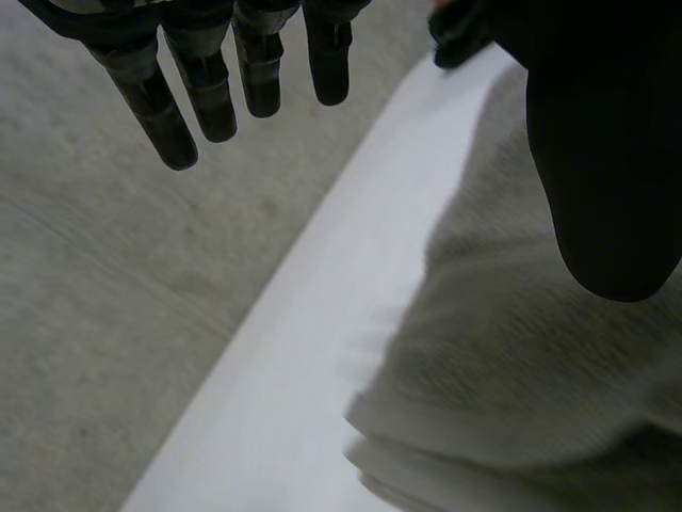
viewer distance to the point at (32, 58) (centimetres) = 57.5
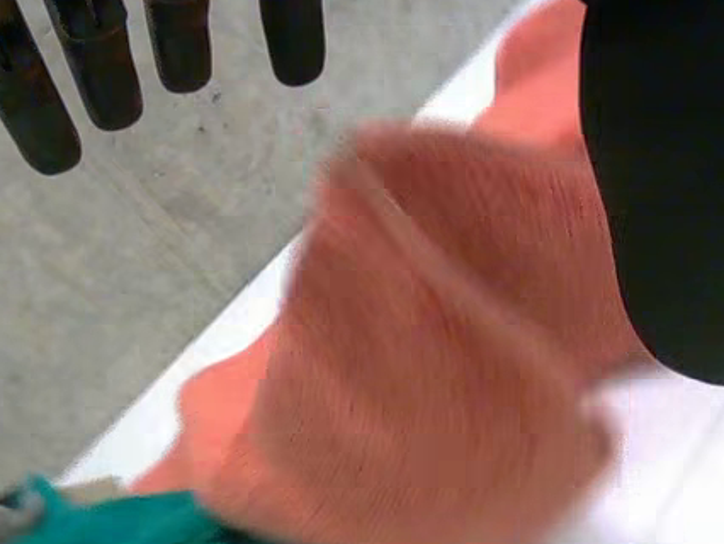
viewer distance to the point at (265, 233) (centimetres) = 73.2
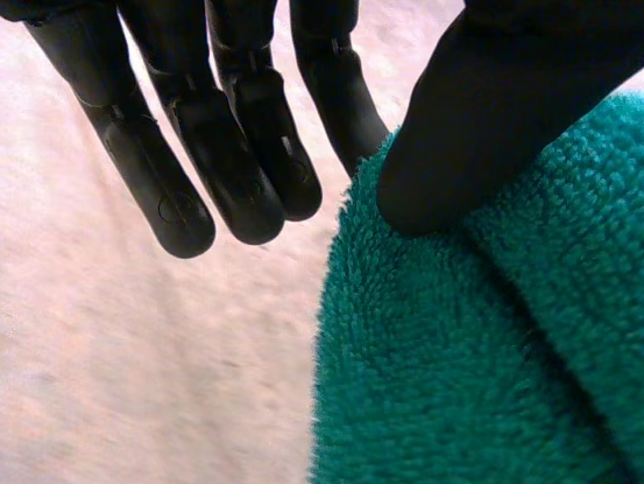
viewer distance to the point at (77, 288) (centimetres) = 56.0
